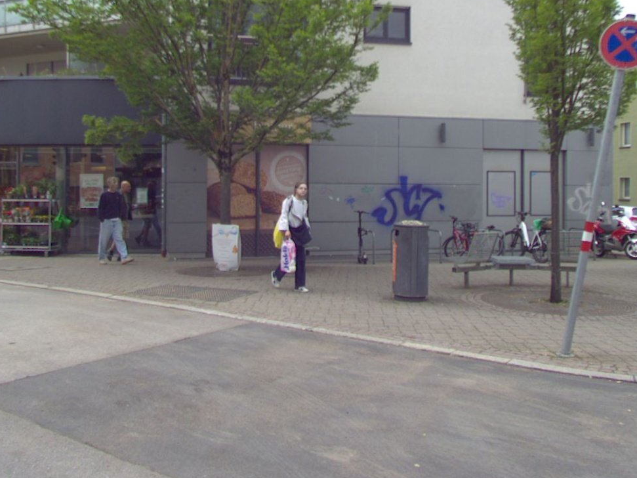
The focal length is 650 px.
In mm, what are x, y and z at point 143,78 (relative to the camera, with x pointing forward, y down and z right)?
(12590, -3085, -3457)

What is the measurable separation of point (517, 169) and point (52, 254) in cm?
1277

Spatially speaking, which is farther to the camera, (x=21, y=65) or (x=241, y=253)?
(x=21, y=65)

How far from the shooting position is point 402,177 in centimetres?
1743

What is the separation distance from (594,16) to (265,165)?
998 centimetres

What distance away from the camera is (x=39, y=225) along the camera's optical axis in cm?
1610

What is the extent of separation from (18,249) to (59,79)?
6.28 m

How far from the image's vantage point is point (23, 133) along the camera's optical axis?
16.5m

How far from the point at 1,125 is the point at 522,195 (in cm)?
1422

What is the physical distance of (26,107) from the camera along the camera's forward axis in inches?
646

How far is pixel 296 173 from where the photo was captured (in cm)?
1682

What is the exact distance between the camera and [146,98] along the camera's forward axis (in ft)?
37.9

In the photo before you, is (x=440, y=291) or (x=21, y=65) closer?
(x=440, y=291)

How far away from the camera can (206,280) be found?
11.4 metres

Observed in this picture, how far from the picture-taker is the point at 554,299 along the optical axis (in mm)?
8992

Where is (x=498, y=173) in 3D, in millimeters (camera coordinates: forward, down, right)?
(18348, -1782, 4992)

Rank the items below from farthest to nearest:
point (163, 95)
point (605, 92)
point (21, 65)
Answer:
point (21, 65)
point (163, 95)
point (605, 92)

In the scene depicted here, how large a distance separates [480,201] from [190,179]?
789 cm

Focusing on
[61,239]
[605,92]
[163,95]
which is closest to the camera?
[605,92]

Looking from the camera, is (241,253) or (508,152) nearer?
(241,253)

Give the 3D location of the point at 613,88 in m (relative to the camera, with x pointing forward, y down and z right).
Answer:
(8.67, -1.93, 3.87)

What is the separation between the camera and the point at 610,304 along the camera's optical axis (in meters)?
8.93

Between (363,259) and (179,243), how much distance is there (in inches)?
184
